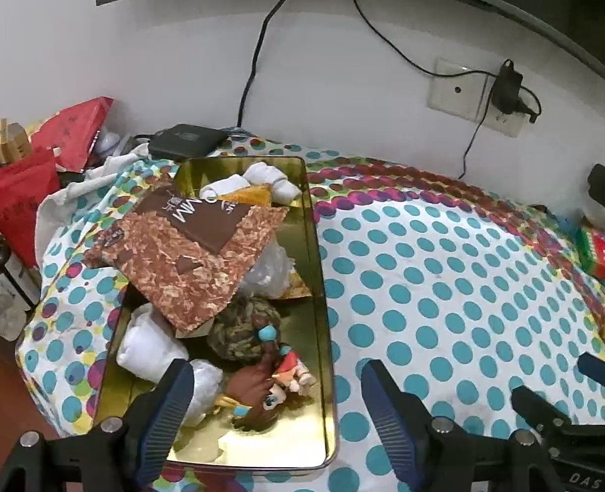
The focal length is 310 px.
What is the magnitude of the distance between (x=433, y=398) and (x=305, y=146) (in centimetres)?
43.5

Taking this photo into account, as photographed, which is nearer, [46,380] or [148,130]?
[46,380]

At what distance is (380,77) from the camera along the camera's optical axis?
0.411m

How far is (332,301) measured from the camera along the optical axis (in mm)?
286

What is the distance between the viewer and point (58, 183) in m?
0.343

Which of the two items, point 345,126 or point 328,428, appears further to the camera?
point 345,126

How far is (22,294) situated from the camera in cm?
36.0

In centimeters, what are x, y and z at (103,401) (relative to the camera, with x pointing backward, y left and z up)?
(-14.7, 12.9, -9.8)

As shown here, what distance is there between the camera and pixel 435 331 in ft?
0.878

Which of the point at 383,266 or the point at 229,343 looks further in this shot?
the point at 383,266

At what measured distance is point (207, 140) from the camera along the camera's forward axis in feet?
1.563

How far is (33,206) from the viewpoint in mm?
327

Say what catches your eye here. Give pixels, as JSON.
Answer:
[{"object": "gold tin", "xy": [321, 335]}]

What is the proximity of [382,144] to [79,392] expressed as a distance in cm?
53.6

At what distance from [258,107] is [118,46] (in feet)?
1.031

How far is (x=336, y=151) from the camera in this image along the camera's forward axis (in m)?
0.511

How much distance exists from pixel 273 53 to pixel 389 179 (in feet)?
0.896

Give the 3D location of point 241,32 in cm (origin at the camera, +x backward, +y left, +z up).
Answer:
(-39.3, 8.6, 34.6)
